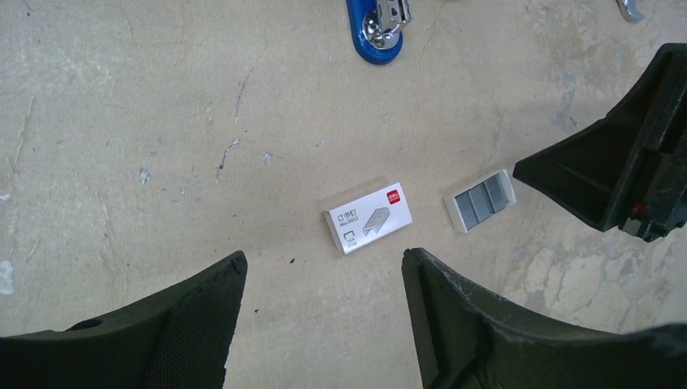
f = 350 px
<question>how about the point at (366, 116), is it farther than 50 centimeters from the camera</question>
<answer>no</answer>
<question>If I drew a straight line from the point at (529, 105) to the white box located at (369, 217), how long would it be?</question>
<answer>18.5 centimeters</answer>
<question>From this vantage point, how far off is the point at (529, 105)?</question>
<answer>30.0 centimeters</answer>
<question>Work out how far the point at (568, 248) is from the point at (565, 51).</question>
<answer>18.1 centimeters</answer>
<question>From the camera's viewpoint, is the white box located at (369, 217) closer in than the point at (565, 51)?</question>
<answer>yes</answer>
